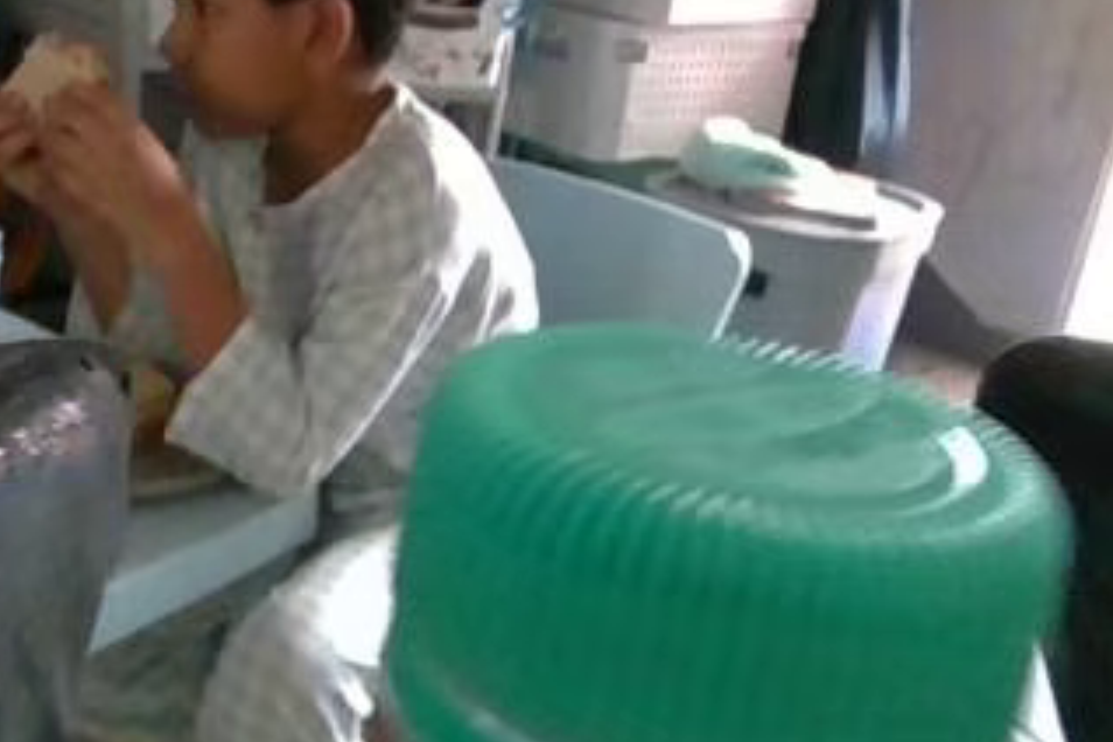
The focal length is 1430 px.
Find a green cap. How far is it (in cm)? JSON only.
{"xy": [729, 593], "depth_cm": 6.4}
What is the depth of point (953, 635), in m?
0.065
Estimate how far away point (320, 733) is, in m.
1.003
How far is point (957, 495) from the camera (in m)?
0.073
